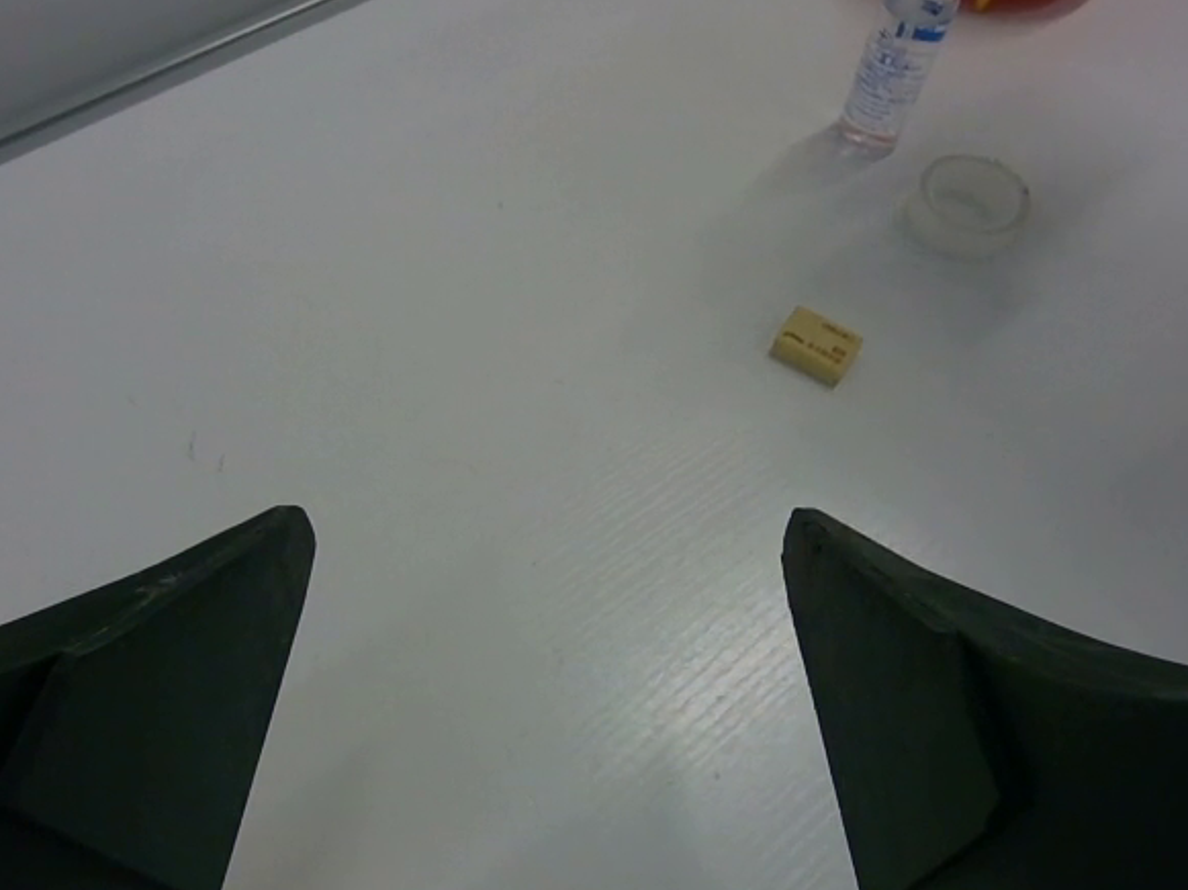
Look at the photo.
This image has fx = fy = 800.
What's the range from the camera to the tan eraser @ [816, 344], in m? That's 0.336 meters.
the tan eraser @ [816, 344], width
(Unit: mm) I'd say 33 millimeters.
